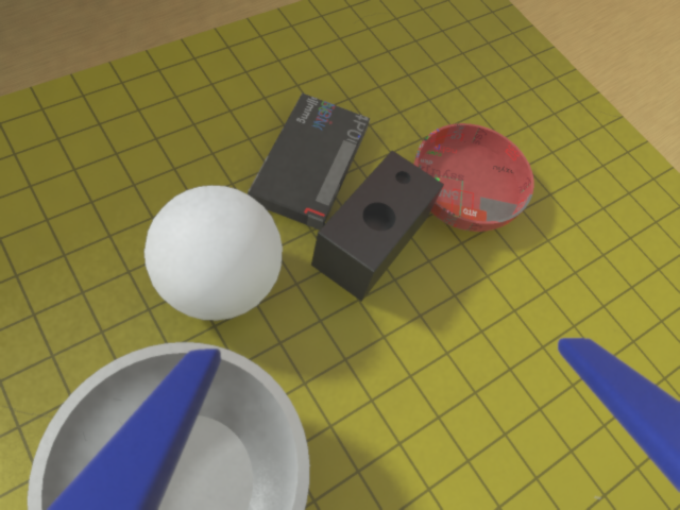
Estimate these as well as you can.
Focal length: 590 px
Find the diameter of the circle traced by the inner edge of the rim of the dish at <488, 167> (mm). 61
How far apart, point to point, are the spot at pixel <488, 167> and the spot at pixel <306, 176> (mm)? 103
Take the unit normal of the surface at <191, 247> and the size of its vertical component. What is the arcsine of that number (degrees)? 64
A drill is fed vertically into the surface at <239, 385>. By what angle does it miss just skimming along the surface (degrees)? 19
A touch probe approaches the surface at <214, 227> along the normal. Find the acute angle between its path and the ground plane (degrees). 81
